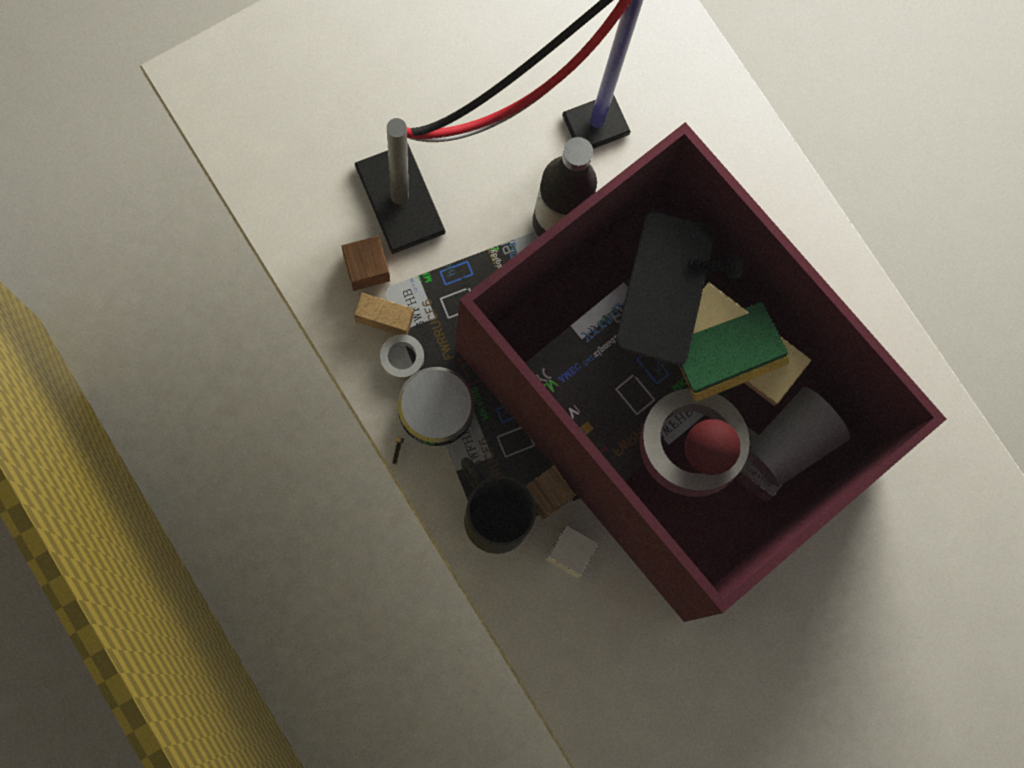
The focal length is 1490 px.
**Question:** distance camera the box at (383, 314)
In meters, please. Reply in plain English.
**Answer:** 1.66 meters, roughly.

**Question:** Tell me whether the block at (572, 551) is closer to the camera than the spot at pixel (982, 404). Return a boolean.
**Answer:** True

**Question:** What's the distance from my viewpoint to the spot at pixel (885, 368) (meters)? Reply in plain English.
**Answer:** The camera is 1.50 meters from the spot at pixel (885, 368).

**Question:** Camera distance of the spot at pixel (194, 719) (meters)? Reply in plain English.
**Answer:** Its depth is about 1.50 meters.

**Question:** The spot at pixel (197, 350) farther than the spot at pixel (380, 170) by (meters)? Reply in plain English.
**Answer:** Estimated 0.60 meters.

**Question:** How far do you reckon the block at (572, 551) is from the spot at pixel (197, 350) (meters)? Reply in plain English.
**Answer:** Roughly 0.92 meters in a straight line.

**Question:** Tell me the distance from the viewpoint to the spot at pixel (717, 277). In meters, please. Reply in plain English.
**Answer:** 1.72 meters from the camera.

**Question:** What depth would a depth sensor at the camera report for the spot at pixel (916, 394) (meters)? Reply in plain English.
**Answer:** Roughly 1.48 meters.

